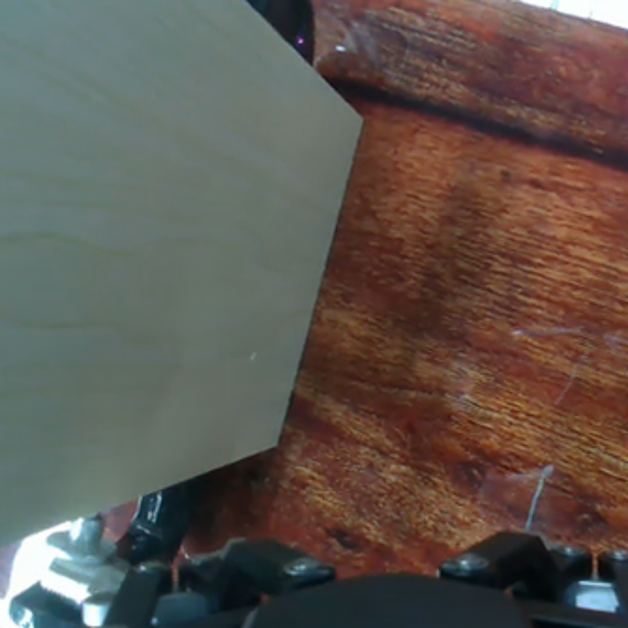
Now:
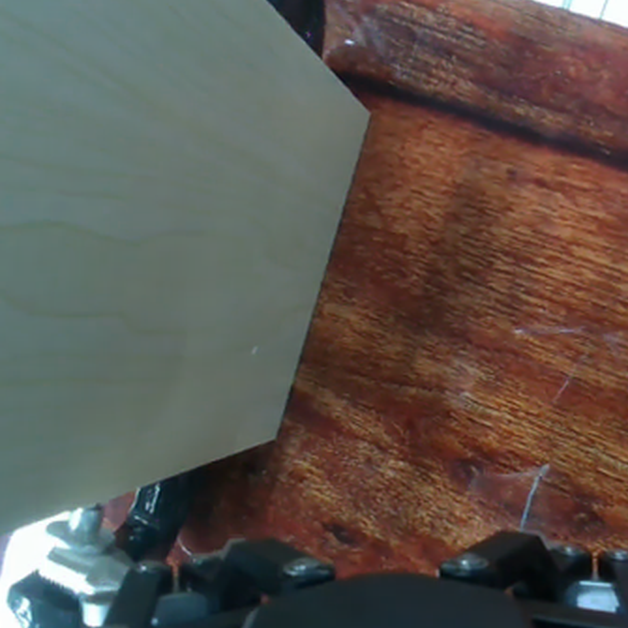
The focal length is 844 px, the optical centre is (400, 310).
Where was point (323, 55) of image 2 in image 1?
[314, 62]
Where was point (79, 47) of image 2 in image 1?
[64, 59]
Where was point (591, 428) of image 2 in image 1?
[592, 428]
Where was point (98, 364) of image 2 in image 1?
[93, 374]
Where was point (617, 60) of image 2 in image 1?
[607, 59]
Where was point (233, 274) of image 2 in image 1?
[228, 282]
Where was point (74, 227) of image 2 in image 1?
[64, 238]
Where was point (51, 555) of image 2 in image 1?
[53, 566]
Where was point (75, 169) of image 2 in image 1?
[64, 180]
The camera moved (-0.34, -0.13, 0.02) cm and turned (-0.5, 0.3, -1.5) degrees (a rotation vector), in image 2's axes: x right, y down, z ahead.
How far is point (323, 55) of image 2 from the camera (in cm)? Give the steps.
Match in image 1: (314, 62)
Lens distortion: small
Corrected for the turn = (314, 62) rotated by (0.5, -0.3, 1.5) degrees = (316, 52)
Shift in x = 316 − 323 = -7 px, too small to triangulate
Estimated depth ≈ 41.7 cm
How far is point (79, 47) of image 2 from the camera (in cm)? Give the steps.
Match in image 1: (64, 59)
Lens distortion: small
Corrected for the turn = (64, 59) rotated by (0.5, -0.3, 1.5) degrees = (65, 42)
Shift in x = 65 − 79 = -14 px
Pixels from centre = 65 − 400 = -335 px
Depth = (focal length × move right − pixels from centre × move ahead) ÷ shift = (844 × (-0.34) − (-335) × 0.02) ÷ (-14) = (-286.96 − (-6.7)) ÷ (-14) = -280.26 ÷ (-14) = 20.0 cm
